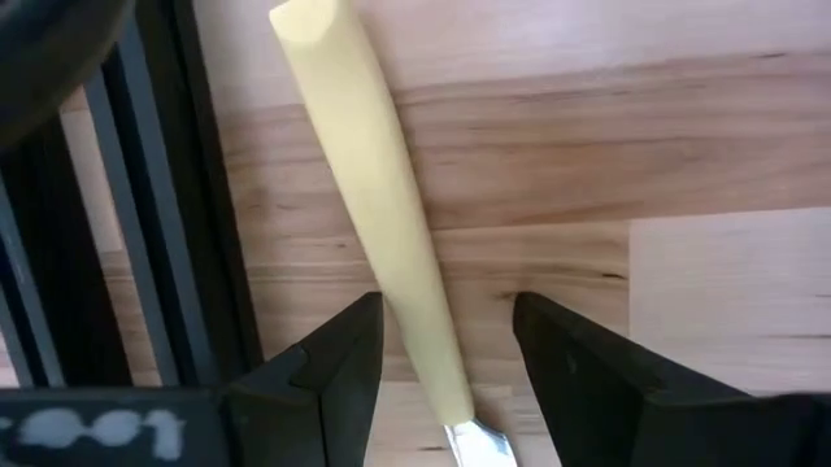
How far across, left or right, is the knife from the jaws?
=> Left: 0.8 in.
Vertically, in the gripper's view, how far is the knife from the jaws' center line?
=> Up: 1.0 in.
